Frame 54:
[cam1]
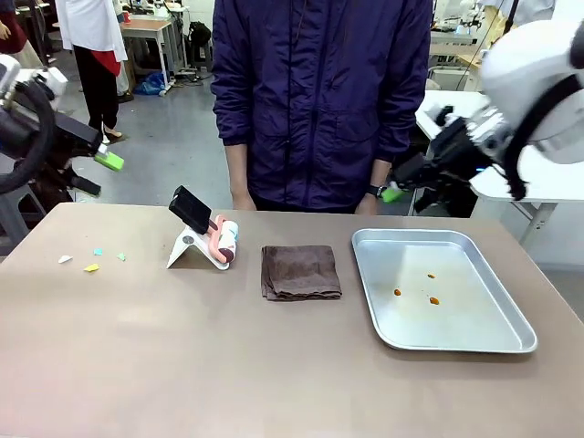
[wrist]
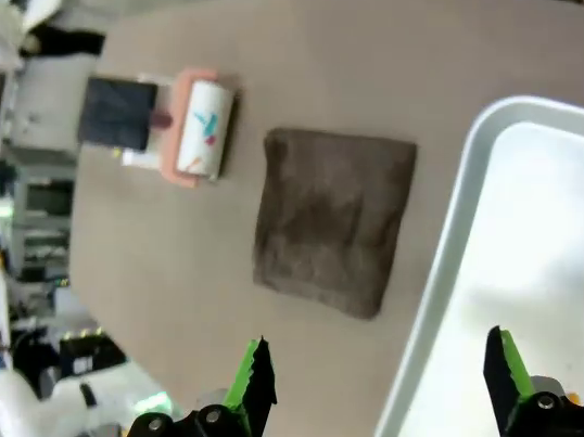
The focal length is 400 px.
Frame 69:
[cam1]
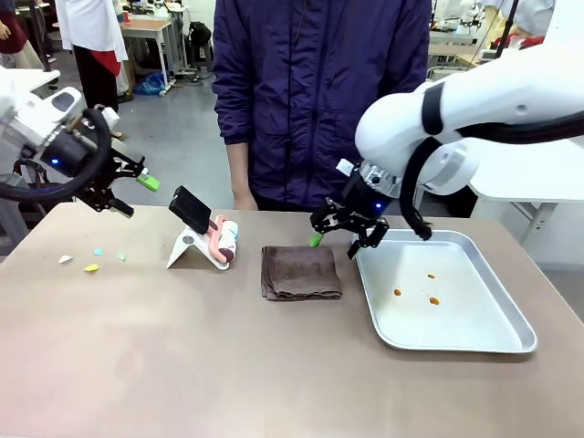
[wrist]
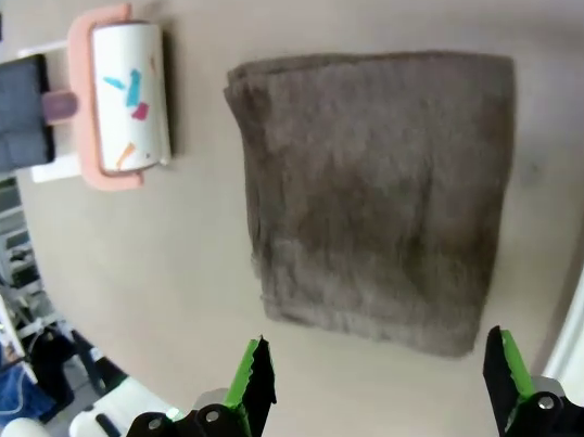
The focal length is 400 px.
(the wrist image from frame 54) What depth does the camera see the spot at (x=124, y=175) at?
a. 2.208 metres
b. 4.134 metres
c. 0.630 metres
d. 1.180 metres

c

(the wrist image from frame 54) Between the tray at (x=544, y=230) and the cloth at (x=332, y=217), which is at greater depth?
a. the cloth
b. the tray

a

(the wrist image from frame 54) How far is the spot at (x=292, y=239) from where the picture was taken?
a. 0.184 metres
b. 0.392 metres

b

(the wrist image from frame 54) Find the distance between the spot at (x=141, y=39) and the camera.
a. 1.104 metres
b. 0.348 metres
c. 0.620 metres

c

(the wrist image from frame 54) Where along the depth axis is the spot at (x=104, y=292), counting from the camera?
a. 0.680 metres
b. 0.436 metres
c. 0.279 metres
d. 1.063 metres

a

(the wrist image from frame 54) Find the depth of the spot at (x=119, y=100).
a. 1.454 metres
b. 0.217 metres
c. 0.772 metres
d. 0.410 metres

d

